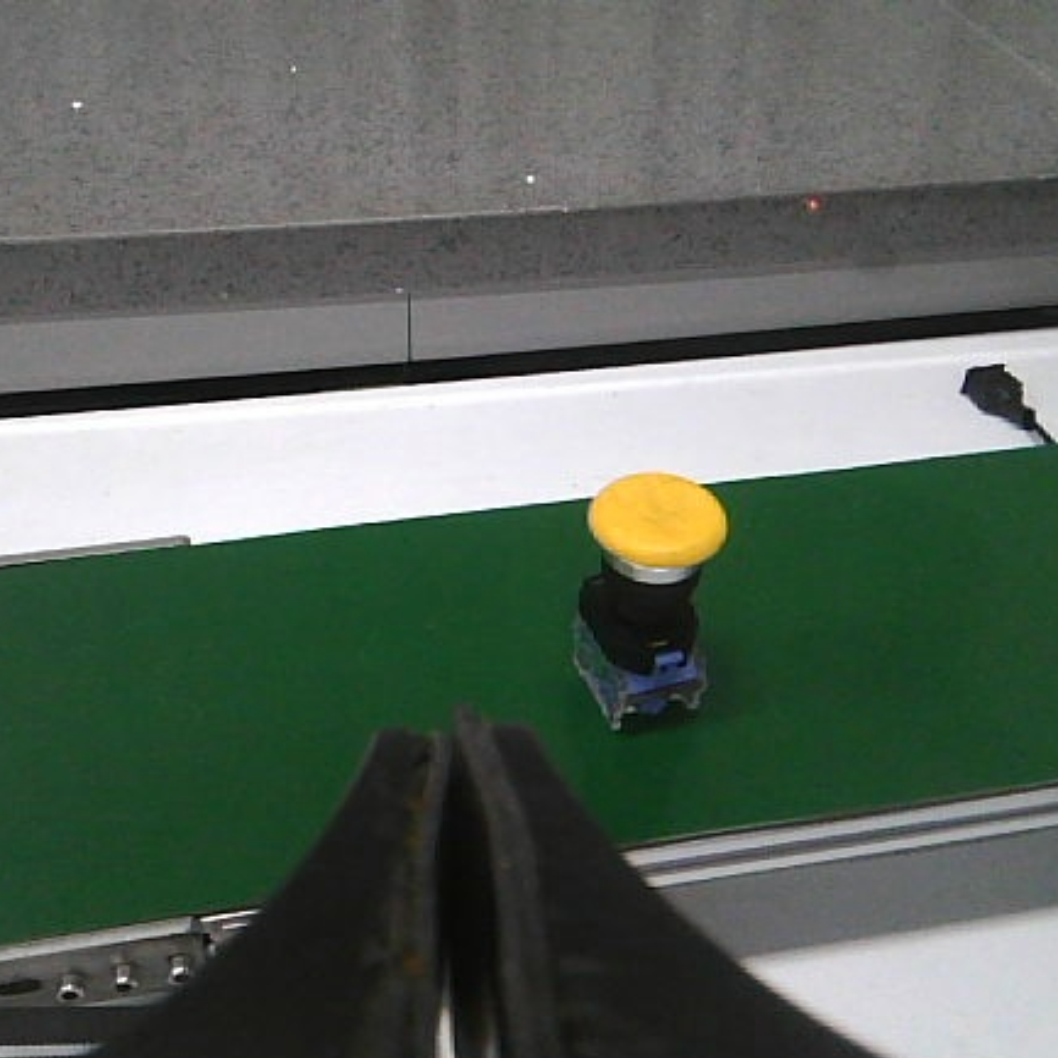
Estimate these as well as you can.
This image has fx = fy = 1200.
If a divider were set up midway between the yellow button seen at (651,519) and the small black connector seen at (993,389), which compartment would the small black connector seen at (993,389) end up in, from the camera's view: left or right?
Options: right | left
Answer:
right
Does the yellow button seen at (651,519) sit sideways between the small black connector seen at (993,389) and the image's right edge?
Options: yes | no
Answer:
no
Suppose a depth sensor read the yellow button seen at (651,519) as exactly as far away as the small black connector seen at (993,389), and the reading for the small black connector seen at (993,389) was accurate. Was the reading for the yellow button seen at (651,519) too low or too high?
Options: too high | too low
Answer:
too high
